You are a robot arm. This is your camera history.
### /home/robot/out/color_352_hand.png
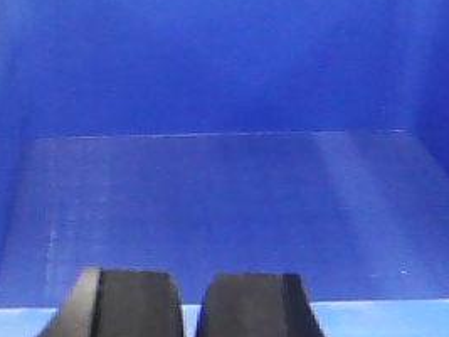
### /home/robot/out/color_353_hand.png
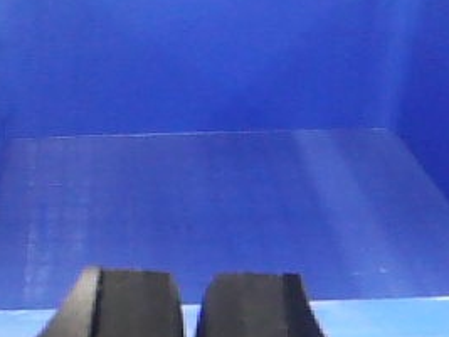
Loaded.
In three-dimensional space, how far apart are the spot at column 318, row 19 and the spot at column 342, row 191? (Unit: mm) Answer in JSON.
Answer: {"value_mm": 125}
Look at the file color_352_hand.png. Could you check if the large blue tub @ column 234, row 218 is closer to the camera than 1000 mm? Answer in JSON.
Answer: {"value": true}
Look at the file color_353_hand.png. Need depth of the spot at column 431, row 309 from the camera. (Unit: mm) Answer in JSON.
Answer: {"value_mm": 176}
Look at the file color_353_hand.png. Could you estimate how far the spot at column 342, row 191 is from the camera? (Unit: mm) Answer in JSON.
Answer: {"value_mm": 563}
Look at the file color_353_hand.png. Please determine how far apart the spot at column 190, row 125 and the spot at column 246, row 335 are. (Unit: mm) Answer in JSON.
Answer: {"value_mm": 533}
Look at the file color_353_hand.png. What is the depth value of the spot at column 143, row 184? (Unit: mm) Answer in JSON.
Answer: {"value_mm": 565}
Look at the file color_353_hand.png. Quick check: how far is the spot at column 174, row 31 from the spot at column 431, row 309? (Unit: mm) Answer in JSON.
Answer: {"value_mm": 436}
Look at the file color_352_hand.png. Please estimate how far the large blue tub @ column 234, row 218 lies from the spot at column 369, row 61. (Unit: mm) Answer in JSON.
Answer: {"value_mm": 168}
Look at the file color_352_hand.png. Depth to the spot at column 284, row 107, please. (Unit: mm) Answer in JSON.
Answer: {"value_mm": 629}
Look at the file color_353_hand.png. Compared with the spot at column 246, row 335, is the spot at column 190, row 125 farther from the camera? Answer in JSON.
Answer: {"value": true}
